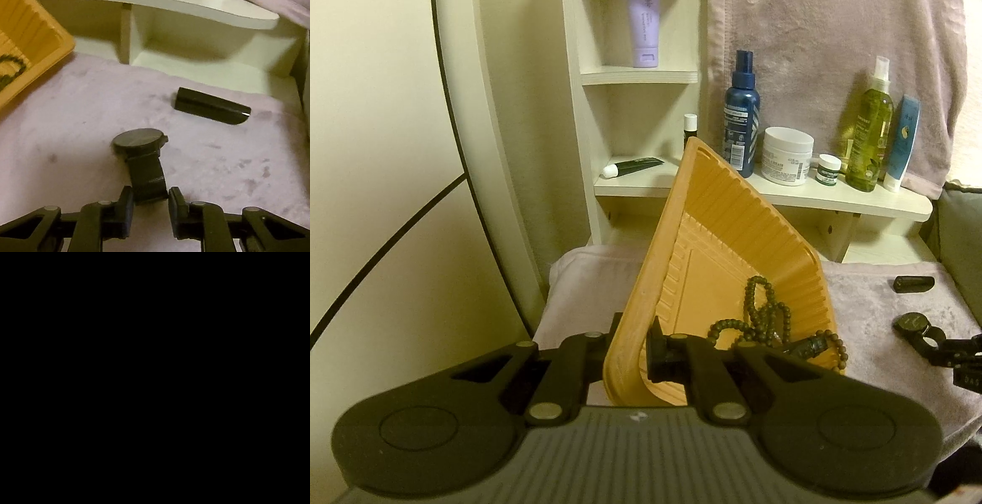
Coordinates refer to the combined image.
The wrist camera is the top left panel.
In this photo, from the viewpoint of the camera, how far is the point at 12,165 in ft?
0.616

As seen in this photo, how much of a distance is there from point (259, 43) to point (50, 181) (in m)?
0.321

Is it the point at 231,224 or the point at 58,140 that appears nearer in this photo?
the point at 231,224

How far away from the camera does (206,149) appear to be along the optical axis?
0.737ft

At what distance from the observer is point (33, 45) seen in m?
0.283

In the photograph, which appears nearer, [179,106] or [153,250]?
[153,250]

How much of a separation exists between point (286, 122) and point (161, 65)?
175 mm

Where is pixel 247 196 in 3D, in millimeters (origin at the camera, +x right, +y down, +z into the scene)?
(79, 59, 193)

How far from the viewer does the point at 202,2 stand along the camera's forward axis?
0.238m

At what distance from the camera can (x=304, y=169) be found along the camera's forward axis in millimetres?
213

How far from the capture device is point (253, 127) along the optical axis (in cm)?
24.8

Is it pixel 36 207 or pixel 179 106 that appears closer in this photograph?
pixel 36 207

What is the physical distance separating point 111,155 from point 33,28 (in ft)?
0.659

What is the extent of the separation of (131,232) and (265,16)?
25.7 cm

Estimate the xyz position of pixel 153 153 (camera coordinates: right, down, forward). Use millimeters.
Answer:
(-1, 21, 180)

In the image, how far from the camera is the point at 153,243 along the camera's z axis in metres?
0.160

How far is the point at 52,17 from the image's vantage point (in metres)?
0.269
